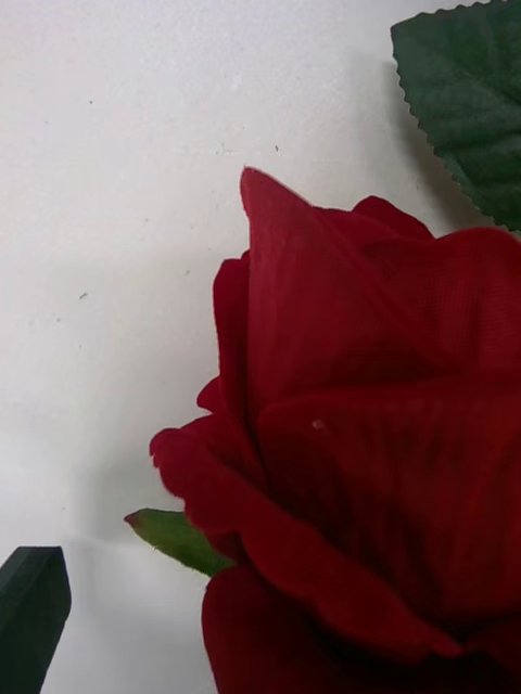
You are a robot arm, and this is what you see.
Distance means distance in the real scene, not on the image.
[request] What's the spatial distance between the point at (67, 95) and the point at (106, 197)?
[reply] 2.4 cm.
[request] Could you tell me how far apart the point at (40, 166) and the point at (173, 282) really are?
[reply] 4.2 cm.
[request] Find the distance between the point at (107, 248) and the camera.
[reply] 10.2 cm.
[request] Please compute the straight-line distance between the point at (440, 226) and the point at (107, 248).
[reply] 7.8 cm.
